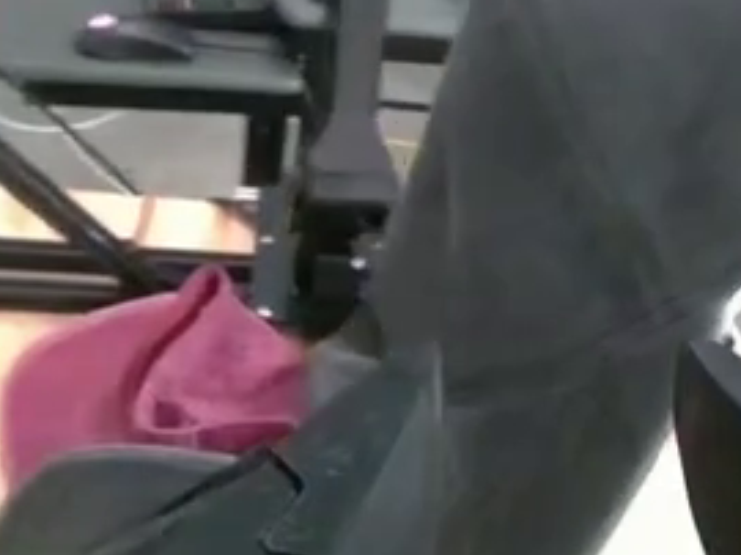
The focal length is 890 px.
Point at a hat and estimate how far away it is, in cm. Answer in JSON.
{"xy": [168, 372], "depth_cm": 64.2}
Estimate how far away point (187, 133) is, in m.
2.798
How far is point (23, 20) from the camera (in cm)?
104.2
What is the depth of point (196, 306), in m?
0.670
